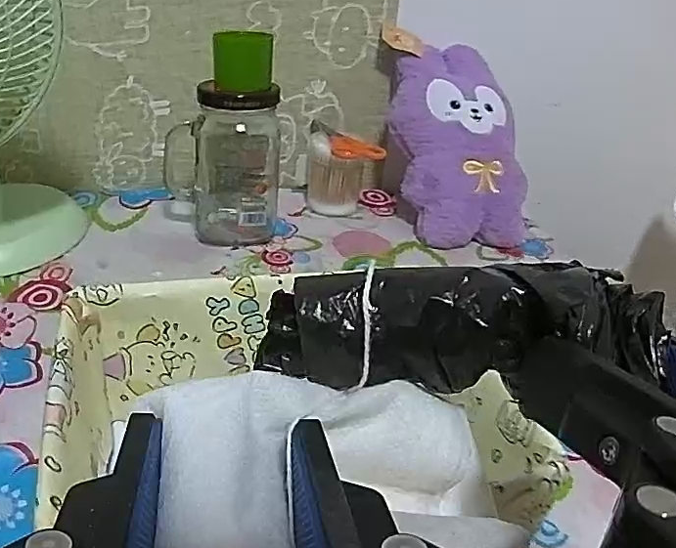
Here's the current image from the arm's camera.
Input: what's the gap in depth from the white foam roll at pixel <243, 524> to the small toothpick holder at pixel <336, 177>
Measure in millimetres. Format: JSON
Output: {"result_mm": 500}
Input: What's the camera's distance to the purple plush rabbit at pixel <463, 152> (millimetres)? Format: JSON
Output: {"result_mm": 564}
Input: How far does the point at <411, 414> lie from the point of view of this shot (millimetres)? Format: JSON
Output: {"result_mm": 127}
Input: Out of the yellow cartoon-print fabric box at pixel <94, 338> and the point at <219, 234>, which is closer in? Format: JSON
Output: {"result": "yellow cartoon-print fabric box at pixel <94, 338>"}
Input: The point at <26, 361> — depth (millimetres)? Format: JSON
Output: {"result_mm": 362}
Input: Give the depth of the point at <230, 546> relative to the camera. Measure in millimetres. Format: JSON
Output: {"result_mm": 89}
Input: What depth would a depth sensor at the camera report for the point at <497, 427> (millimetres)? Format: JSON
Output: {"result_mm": 249}
